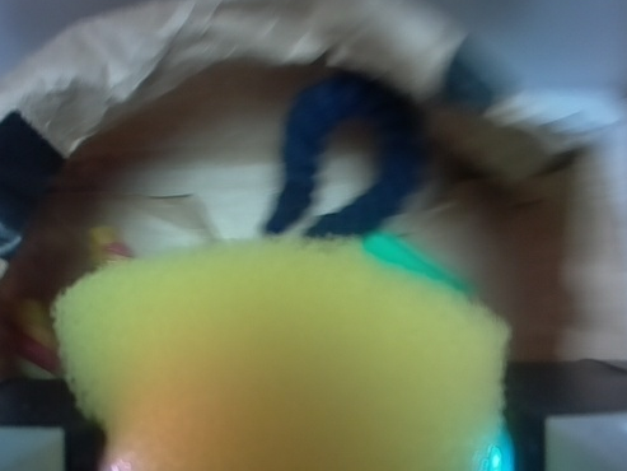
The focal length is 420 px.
Tell me the distance between the camera and point (426, 238). [inches]
8.4 inches
I'd like the distance from the camera to point (417, 246). [inches]
8.4 inches
What's the z-distance of point (342, 229) from the camera, in inches?
8.2 inches
